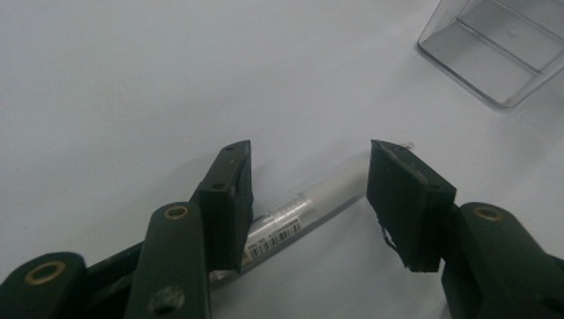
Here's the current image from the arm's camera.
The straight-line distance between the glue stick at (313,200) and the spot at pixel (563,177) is 11.5 centimeters.
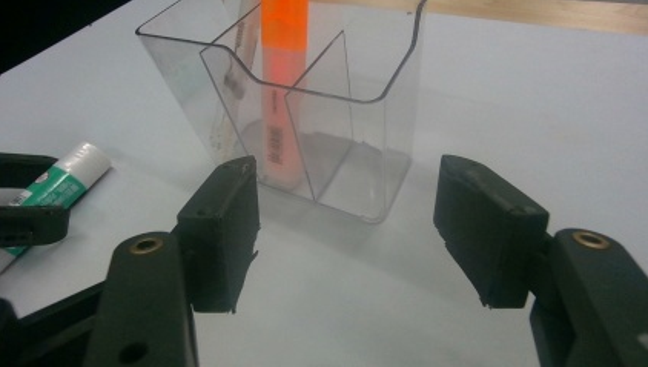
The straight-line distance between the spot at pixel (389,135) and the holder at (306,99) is 4.0 centimeters.
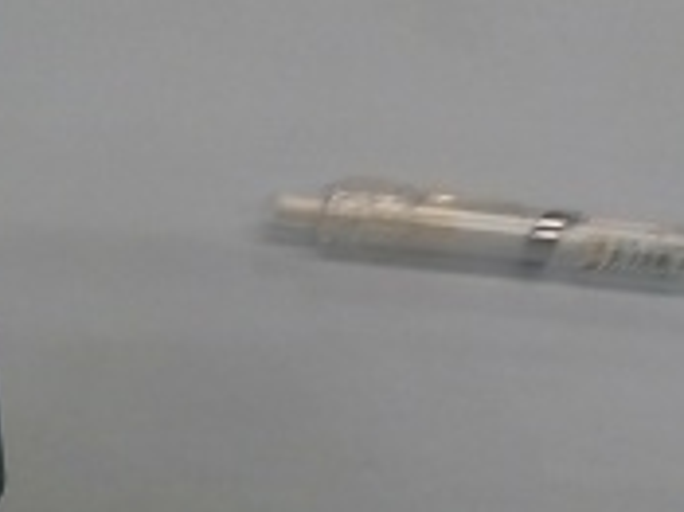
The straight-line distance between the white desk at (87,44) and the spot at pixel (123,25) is 1.2 centimeters.
